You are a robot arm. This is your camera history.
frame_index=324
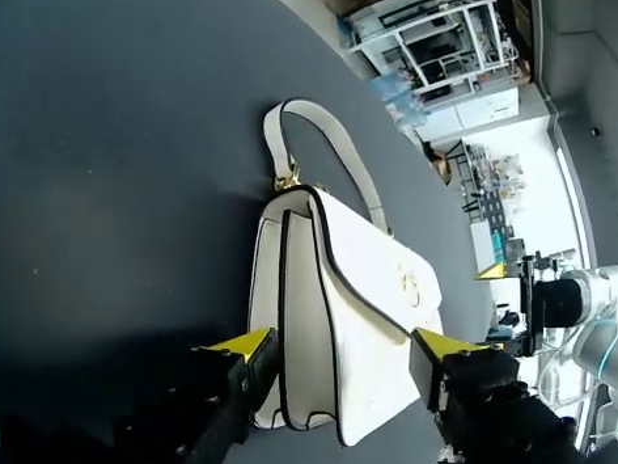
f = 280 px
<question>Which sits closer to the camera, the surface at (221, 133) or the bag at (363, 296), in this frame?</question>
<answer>The bag at (363, 296)</answer>
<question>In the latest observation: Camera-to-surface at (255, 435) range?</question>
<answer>0.132 m</answer>
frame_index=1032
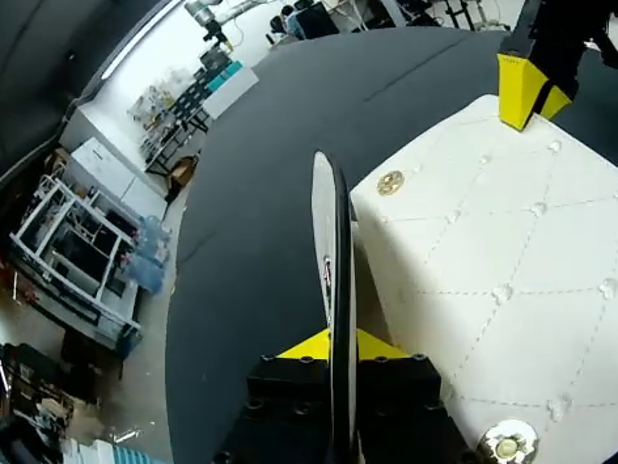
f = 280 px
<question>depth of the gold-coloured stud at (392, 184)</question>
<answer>0.163 m</answer>
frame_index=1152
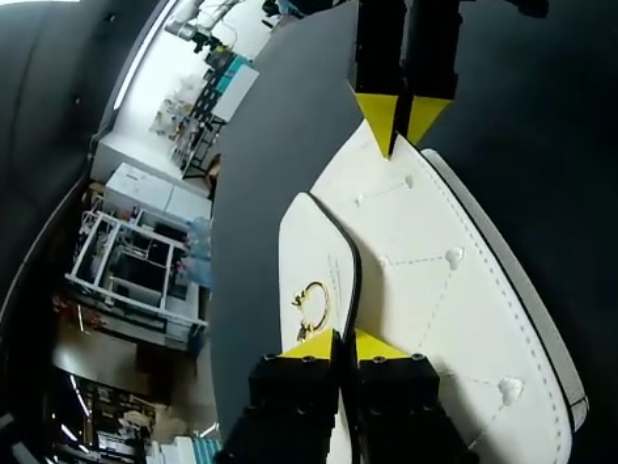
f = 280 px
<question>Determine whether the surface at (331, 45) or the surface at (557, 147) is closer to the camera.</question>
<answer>The surface at (557, 147)</answer>
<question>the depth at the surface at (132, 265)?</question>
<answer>3.175 m</answer>
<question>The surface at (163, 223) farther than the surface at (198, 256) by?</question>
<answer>0.711 m</answer>
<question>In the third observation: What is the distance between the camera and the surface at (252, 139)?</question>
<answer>0.697 m</answer>
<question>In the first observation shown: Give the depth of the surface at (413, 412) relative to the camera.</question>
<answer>0.300 m</answer>
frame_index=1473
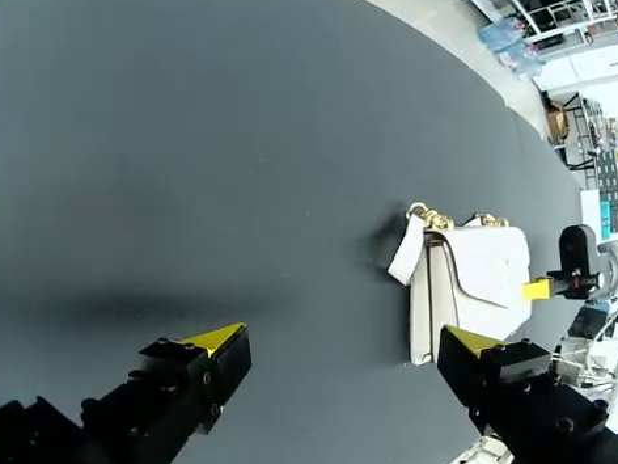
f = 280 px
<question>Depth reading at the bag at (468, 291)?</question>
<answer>0.217 m</answer>
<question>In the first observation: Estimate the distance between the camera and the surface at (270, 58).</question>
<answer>0.224 m</answer>
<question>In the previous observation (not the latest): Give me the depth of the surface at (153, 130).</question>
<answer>4.583 m</answer>
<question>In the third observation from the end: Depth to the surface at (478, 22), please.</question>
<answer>1.963 m</answer>
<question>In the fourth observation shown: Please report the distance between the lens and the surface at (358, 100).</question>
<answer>0.243 m</answer>
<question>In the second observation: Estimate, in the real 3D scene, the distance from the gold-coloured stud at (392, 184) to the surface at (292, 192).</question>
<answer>0.198 m</answer>
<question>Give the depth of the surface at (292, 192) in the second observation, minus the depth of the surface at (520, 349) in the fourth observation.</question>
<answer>0.277 m</answer>
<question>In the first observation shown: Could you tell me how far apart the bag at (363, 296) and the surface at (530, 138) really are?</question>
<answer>5.970 m</answer>
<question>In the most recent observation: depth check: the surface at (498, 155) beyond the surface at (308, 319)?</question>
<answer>Yes</answer>
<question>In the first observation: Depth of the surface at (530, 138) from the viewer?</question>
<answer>3.889 m</answer>
